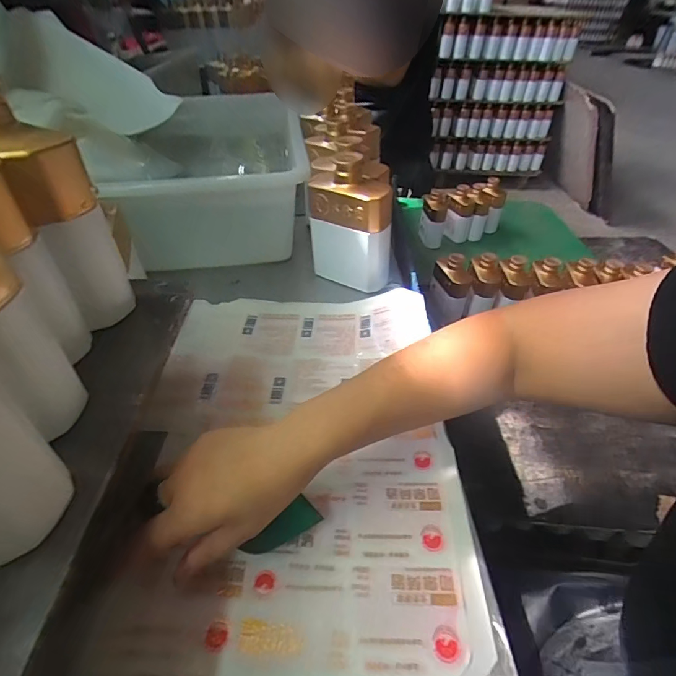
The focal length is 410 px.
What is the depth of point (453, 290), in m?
0.961
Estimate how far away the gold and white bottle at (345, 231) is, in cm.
54.4
